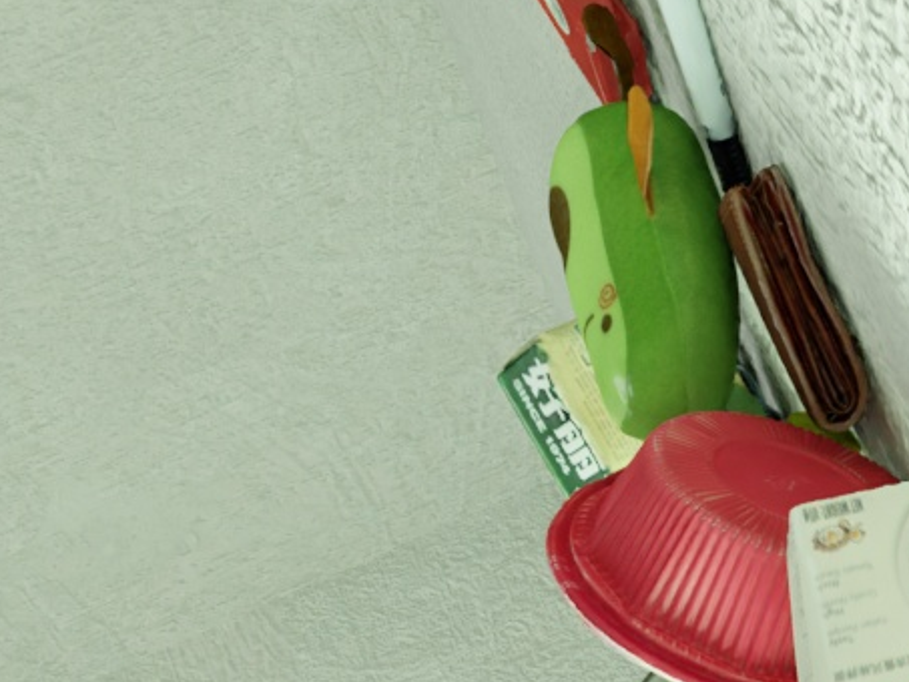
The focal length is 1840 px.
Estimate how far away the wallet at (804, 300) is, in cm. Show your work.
Opposite edges: (745, 182), (851, 429)
Real size ≈ 12.4 cm
Apparent size = √((851 − 745)² + (429 − 182)²) = 269 px
Depth = focal length × real size ÷ apparent size = 1840 × 12.4 ÷ 269 = 84.8 cm
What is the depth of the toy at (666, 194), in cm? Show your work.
Opposite edges: (589, 4), (683, 416)
Real size ≈ 21.6 cm
Apparent size = √((683 − 589)² + (416 − 4)²) = 423 px
Depth = focal length × real size ÷ apparent size = 1840 × 21.6 ÷ 423 = 94.0 cm
